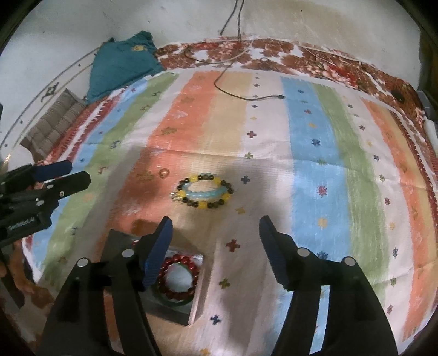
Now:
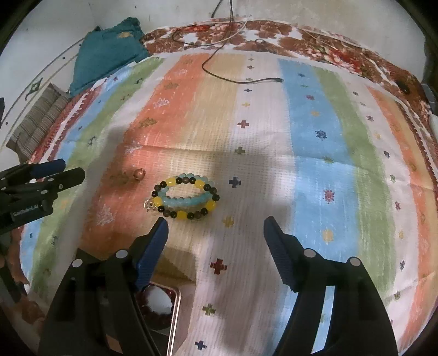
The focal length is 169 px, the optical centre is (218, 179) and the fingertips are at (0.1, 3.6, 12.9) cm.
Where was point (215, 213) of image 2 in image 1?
[229, 203]
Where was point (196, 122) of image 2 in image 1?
[212, 132]
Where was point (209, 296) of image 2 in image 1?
[225, 272]
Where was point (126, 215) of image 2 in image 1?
[152, 206]
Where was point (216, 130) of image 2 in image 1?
[230, 139]
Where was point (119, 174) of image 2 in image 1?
[144, 173]
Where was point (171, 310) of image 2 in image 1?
[191, 286]
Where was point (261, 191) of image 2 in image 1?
[266, 187]
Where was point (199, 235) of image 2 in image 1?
[217, 220]
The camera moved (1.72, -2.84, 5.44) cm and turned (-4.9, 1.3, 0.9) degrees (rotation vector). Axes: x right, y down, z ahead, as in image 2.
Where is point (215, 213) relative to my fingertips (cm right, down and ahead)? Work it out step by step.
Match in image 1: (229, 203)
Lens distortion: small
Without the rotation = (229, 203) rotated by (4.9, -1.3, -0.9) degrees = (225, 188)
Disparity in y = 188 − 213 = -25 px
Pixels from centre = 188 − 179 = 9 px
Depth = (focal length × move down − pixels from centre × move ahead) / disparity = (169 × (-2.84) − 9 × 5.44) / (-25) = (-479.96 − 48.96) / (-25) = -528.92 / (-25) = 21.2 cm
Right of the camera = (x − centre x) × depth / focal length = (215 − 218) × 21.2 / 169 = -0.4 cm
Down from the camera = (y − centre y) × depth / focal length = (213 − 179) × 21.2 / 169 = 4.3 cm
From the fingertips = (right, down, depth) − fingertips = (-0.4, 4.3, 21.2) − (0.1, 3.6, 12.9) = (-0.5, 0.7, 8.3) cm
Between the fingers? no
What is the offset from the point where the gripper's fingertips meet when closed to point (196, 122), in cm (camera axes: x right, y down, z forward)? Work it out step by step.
Match in image 1: (212, 132)
Lens distortion: too large to triangulate
Depth by eye ≈ 29.4 cm
Right of the camera ≈ -4.0 cm
Down from the camera ≈ -10.3 cm
From the fingertips = (right, down, depth) − fingertips = (-4.0, -10.3, 29.4) − (0.1, 3.6, 12.9) = (-4.1, -13.9, 16.5) cm
Between the fingers? no
